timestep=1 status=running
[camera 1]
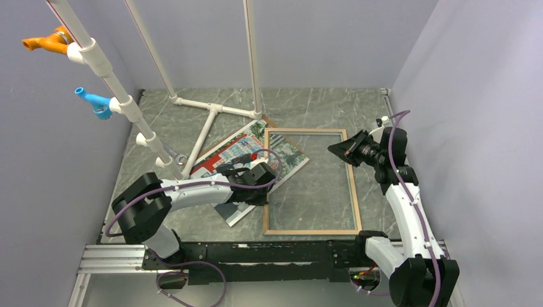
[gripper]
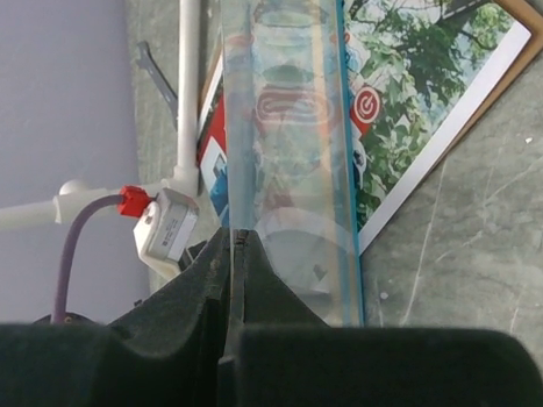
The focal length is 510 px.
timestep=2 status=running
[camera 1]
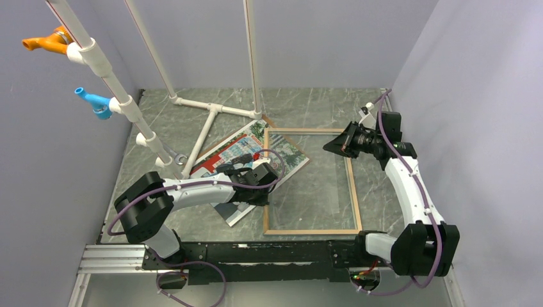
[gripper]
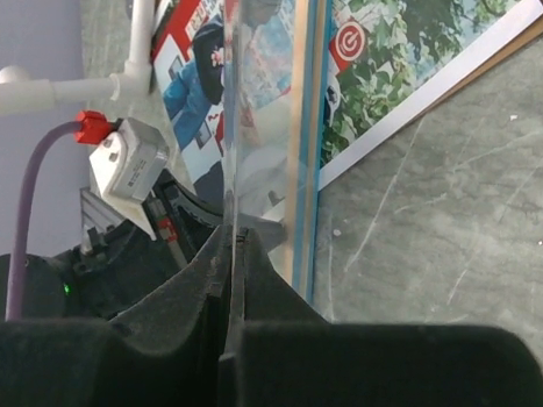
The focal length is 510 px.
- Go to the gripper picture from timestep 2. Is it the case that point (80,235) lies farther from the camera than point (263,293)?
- Yes
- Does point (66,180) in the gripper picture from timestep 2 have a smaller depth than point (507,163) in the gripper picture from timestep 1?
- No
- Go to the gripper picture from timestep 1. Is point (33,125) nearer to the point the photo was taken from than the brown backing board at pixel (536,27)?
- No
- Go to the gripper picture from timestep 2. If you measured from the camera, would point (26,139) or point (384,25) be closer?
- Point (384,25)
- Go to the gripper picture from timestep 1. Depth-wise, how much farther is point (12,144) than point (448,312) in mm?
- 442 millimeters
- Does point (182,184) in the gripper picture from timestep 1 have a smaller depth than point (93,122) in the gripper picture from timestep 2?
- No
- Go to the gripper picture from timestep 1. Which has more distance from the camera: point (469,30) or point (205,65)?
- Point (205,65)
